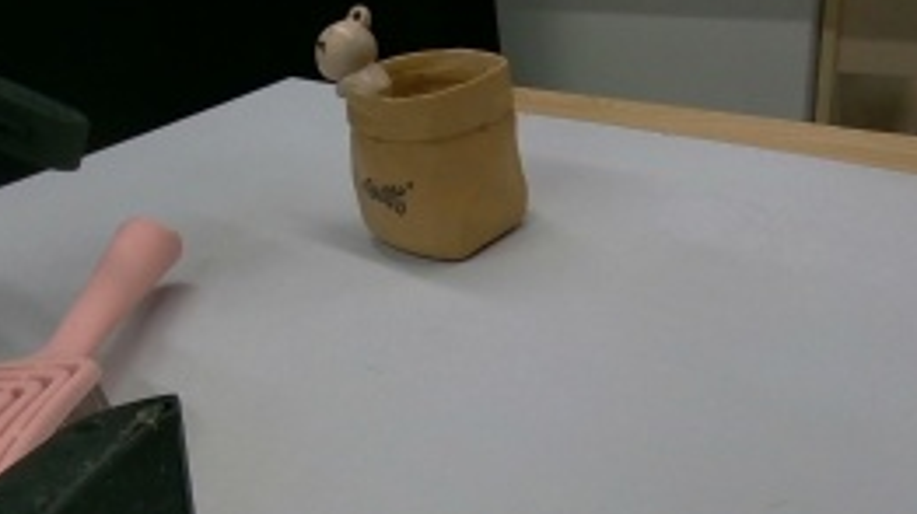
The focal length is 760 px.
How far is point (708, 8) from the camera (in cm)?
140.3
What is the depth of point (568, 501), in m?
0.22
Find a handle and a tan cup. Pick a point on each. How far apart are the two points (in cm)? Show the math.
Handle: pixel (145, 246), depth ≈ 34.7 cm
Tan cup: pixel (435, 141), depth ≈ 31.7 cm
Gap across the image ≈ 14.0 cm
Depth gap = 34.7 - 31.7 = 3.0 cm
Distance = sqrt(gap across the image^2 + depth gap^2) = sqrt(14.0^2 + 3.0^2) = 14.3 cm
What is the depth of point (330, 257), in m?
0.38
